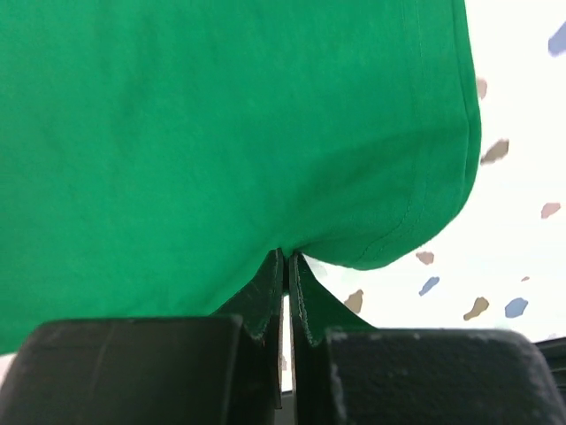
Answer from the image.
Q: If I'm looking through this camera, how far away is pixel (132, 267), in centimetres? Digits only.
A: 23.1
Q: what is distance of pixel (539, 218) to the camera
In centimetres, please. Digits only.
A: 18.3
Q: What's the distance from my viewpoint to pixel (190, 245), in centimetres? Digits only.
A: 21.8
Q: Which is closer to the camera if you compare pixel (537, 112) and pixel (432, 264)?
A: pixel (537, 112)
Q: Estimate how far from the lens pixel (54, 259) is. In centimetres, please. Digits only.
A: 23.6
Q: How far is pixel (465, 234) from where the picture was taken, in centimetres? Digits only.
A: 19.2
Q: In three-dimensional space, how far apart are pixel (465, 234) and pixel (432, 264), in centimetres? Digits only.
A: 2.5
